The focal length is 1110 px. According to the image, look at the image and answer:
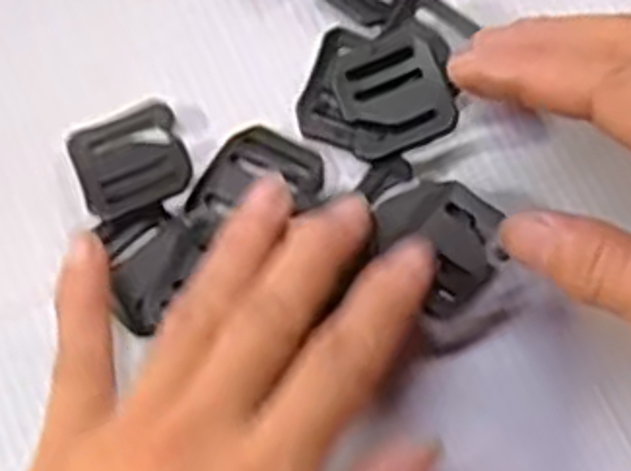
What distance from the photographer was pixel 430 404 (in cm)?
29.0

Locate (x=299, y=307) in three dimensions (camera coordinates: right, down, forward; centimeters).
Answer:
(-0.4, 1.8, 27.1)

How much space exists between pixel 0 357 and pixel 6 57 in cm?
9.5

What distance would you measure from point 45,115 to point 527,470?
17.3cm

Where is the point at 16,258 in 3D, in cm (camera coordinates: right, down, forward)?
(-8.3, 0.7, 31.8)

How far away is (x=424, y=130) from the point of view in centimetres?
31.0

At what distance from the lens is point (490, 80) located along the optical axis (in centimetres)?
27.9

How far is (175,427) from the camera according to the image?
24.7 cm

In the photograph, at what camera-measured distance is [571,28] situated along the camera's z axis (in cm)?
28.7

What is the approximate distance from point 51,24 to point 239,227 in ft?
0.339

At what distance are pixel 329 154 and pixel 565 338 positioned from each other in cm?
8.6

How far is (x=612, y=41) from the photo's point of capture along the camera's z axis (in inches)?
10.94

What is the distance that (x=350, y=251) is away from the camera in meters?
0.287

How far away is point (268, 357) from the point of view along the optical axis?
0.261 metres

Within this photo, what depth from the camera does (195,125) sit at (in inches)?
12.93

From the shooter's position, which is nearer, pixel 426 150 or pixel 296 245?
pixel 296 245

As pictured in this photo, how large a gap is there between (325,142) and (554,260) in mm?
81

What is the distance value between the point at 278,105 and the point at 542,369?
0.356 ft

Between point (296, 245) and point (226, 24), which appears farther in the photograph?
point (226, 24)

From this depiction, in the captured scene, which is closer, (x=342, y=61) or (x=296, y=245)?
(x=296, y=245)

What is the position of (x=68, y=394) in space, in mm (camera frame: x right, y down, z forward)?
(-60, 39, 275)
